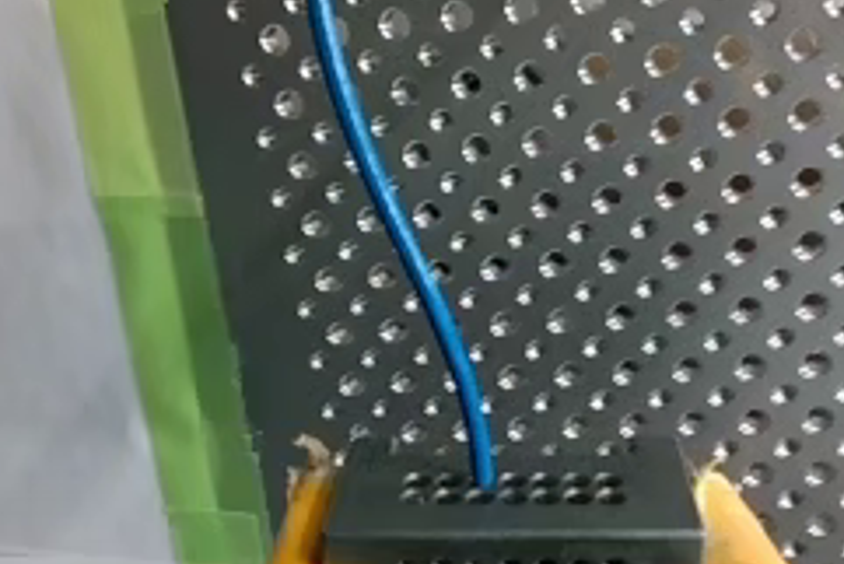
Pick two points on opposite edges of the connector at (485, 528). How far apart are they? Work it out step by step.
True span ≈ 4.2 cm
Edges: (327, 528), (702, 528)
Span in pixels = 702 - 327 = 375 px
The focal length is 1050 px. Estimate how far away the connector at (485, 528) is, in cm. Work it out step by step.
Depth = focal length × true span / span in pixels = 1050 × 4.2 / 375 = 11.8 cm
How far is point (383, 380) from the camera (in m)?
0.376
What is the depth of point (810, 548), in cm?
36.8
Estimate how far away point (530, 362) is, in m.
0.361
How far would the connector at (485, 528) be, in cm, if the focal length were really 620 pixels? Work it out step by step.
Depth = focal length × true span / span in pixels = 620 × 4.2 / 375 = 6.9 cm
